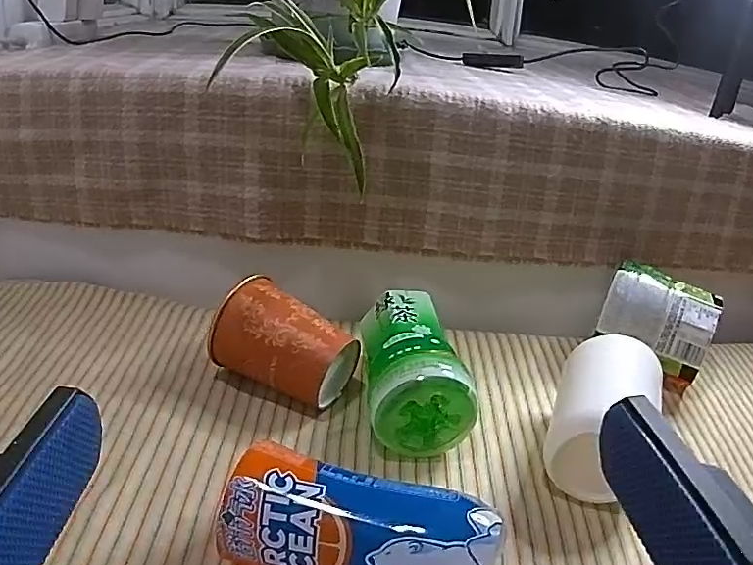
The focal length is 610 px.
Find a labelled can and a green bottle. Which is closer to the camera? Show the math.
Labelled can: at (411, 550), depth: about 22.3 cm
Green bottle: at (422, 400), depth: about 33.6 cm
Depths: 22.3 < 33.6
Closer: labelled can
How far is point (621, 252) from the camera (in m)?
0.492
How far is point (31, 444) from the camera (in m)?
0.084
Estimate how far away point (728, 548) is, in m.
0.062
